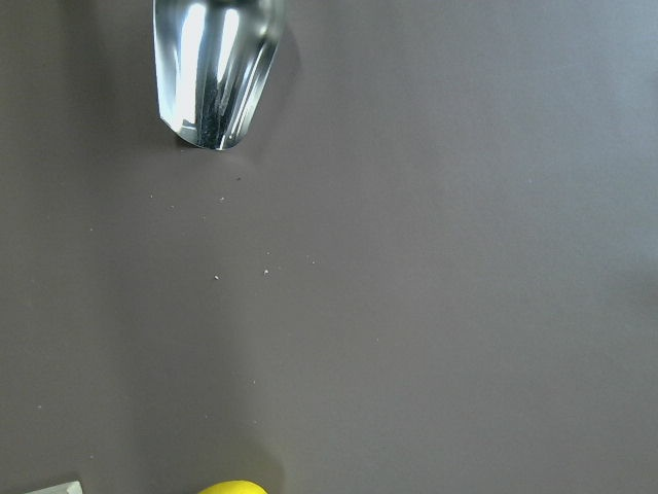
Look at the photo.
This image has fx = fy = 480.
From the viewpoint of this photo, the surface at x=463, y=275 is 37.7 cm away.
Straight-line distance, the surface at x=463, y=275 to the surface at x=429, y=132: 11.7 cm.
The surface at x=419, y=377 sits 37.5 cm from the camera.
